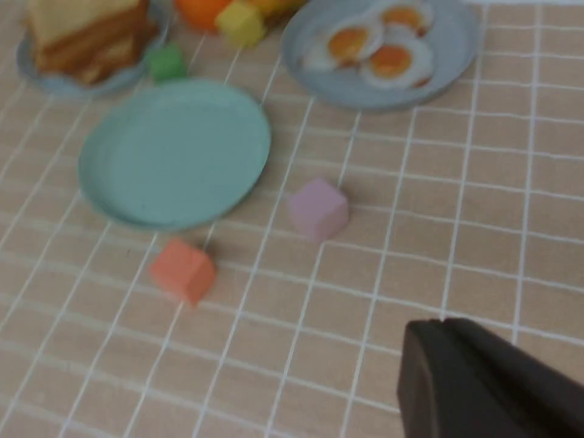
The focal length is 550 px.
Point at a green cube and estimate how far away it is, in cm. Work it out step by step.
Location: (167, 67)
Endpoints: (149, 70), (182, 58)
Size in the image = sqrt((182 - 149)^2 + (70 - 58)^2) = 35 px
Physical size ≈ 3.7 cm
Distance from the camera = focal length * physical size / size in the image = 550 * 3.7 / 35 = 58.1 cm
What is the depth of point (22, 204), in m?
0.556
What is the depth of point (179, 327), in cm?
44.3
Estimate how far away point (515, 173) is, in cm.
45.3
